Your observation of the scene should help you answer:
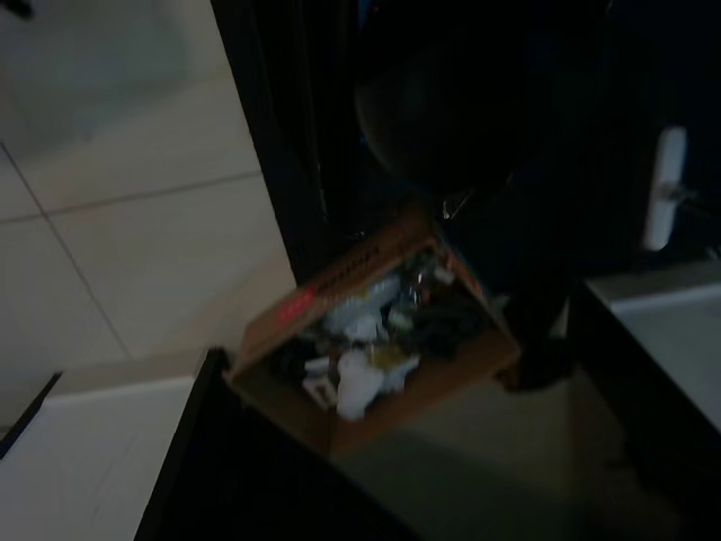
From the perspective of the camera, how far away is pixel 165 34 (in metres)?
0.571

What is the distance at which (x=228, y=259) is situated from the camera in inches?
28.75

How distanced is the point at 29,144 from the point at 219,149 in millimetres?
274

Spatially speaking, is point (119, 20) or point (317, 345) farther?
point (317, 345)

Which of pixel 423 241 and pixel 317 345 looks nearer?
pixel 423 241

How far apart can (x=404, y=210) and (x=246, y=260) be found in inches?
10.81

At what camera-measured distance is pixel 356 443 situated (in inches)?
29.72

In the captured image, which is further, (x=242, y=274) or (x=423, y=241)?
(x=242, y=274)

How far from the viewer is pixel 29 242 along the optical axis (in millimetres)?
706

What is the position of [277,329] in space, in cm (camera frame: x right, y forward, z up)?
(-12.7, 66.6, -7.8)

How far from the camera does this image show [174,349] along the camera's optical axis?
0.817 metres

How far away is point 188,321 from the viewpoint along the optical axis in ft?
2.585

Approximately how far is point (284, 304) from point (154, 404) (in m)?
0.272

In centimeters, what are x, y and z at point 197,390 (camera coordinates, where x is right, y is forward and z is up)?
(-27.3, 72.7, -18.7)

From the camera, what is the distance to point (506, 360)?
0.683 meters

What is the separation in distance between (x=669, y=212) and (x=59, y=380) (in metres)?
1.090

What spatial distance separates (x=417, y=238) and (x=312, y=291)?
0.643ft

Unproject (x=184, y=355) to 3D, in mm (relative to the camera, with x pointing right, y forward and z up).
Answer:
(-328, 809, -143)

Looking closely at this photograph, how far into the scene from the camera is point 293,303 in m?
0.708

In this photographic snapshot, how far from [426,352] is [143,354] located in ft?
1.720

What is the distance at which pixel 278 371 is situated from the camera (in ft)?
2.504
